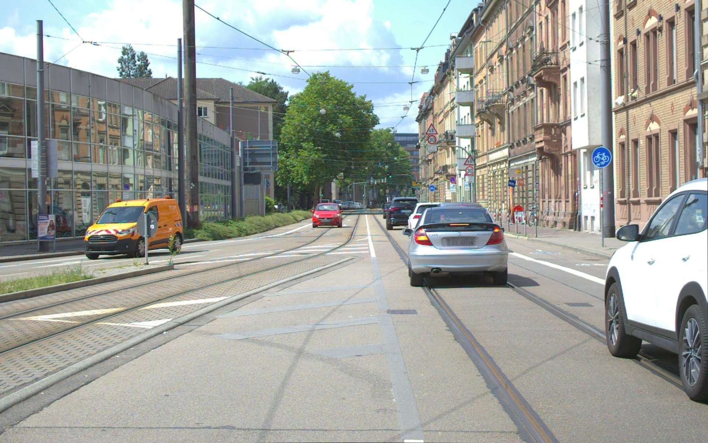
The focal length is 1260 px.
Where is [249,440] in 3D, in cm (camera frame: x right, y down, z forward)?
(-65, 140, 801)

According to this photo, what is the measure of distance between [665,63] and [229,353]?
99.9ft

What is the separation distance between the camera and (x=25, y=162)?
47357 mm

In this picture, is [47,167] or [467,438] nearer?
[467,438]

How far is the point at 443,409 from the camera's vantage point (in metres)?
9.14

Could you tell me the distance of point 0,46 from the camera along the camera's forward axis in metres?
46.0

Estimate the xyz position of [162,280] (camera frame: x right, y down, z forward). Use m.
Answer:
(-3.62, 1.19, 24.10)

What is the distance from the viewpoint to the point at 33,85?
1907 inches

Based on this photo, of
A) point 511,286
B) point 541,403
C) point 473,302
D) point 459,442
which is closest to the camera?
point 459,442

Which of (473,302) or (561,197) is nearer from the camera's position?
(473,302)

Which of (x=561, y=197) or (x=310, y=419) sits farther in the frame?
(x=561, y=197)

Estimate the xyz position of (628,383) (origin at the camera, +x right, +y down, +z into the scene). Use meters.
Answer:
(2.27, 1.35, 10.33)

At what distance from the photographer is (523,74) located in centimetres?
7837

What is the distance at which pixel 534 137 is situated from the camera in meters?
72.3

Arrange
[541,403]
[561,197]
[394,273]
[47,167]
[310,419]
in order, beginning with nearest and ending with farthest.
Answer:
[310,419]
[541,403]
[394,273]
[47,167]
[561,197]

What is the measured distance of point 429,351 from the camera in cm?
1256

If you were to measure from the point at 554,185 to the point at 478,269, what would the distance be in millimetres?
45275

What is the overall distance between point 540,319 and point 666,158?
25736mm

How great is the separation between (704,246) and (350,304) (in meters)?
9.10

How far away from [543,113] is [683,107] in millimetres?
31696

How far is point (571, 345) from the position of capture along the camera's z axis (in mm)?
12765

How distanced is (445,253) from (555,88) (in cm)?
4419

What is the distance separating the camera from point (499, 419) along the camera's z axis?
28.6ft
